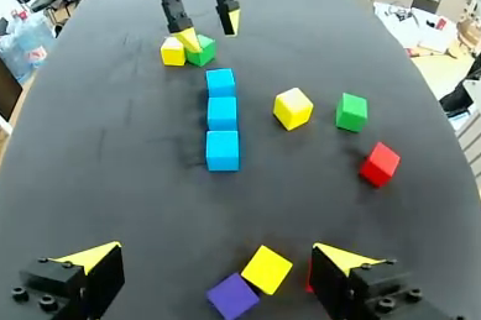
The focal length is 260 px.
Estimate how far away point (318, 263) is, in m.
0.106
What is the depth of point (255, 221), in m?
0.237
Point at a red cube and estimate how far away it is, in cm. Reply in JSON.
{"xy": [378, 168], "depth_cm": 22.4}
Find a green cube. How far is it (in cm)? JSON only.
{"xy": [354, 106], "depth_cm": 26.1}
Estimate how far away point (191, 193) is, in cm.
25.6
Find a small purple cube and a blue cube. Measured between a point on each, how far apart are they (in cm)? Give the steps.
Small purple cube: at (233, 295), depth: about 17.8 cm
Blue cube: at (221, 141), depth: about 25.0 cm
Gap in the image plane: about 12.1 cm
Depth gap = 25.0 - 17.8 = 7.2 cm
Distance = sqrt(gap in the image plane^2 + depth gap^2) = sqrt(12.1^2 + 7.2^2) = 14.1 cm
